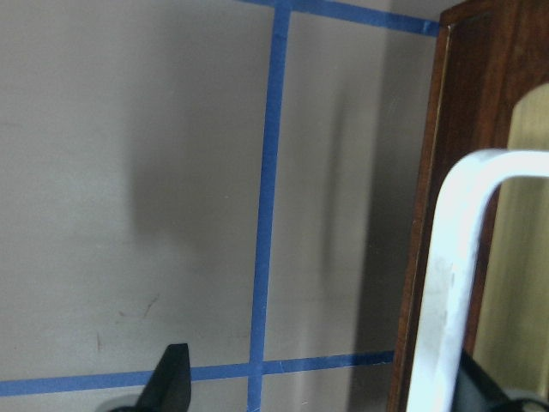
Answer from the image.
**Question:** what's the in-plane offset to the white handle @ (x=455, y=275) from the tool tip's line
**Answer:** right 1.9 inches; up 1.5 inches

